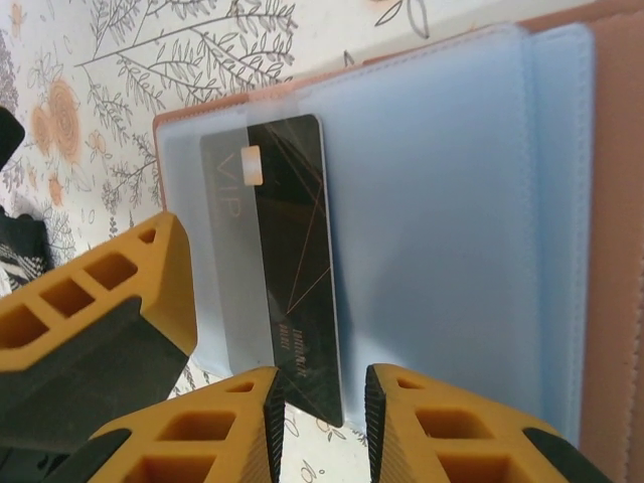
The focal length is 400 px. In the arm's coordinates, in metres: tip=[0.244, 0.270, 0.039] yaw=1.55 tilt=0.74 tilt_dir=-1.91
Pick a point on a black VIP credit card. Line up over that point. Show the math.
Black VIP credit card: at (292, 293)
Spot straight below the gripper: (373, 351)
Error right in the picture ≈ -0.028 m
Error up in the picture ≈ 0.010 m
Picture right, in the arm's axes = (cos(yaw), sin(yaw)) = (cos(1.55), sin(1.55)) = (0.021, 1.000)
Picture up, in the arm's axes = (-sin(yaw), cos(yaw)) = (-1.000, 0.021)
Move = error right · picture right + error up · picture up = -0.028 · (0.021, 1.000) + 0.010 · (-1.000, 0.021) = (-0.011, -0.028) m
New position = tip + move = (0.244, 0.270) + (-0.011, -0.028) = (0.233, 0.242) m
Distance to move = √((-0.011)² + (-0.028)²) = 0.030 m
Lined up already (within 0.02 m)? 0.030 ≥ 0.02, so no
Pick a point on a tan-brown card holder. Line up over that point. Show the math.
Tan-brown card holder: at (604, 200)
Spot straight below the gripper: (373, 351)
Error right in the picture ≈ 0.046 m
Error up in the picture ≈ 0.045 m
Picture right, in the arm's axes = (cos(yaw), sin(yaw)) = (cos(1.55), sin(1.55)) = (0.021, 1.000)
Picture up, in the arm's axes = (-sin(yaw), cos(yaw)) = (-1.000, 0.021)
Move = error right · picture right + error up · picture up = 0.046 · (0.021, 1.000) + 0.045 · (-1.000, 0.021) = (-0.044, 0.047) m
New position = tip + move = (0.244, 0.270) + (-0.044, 0.047) = (0.200, 0.317) m
Distance to move = √((-0.044)² + 0.047²) = 0.064 m
Lined up already (within 0.02 m)? 0.064 ≥ 0.02, so no
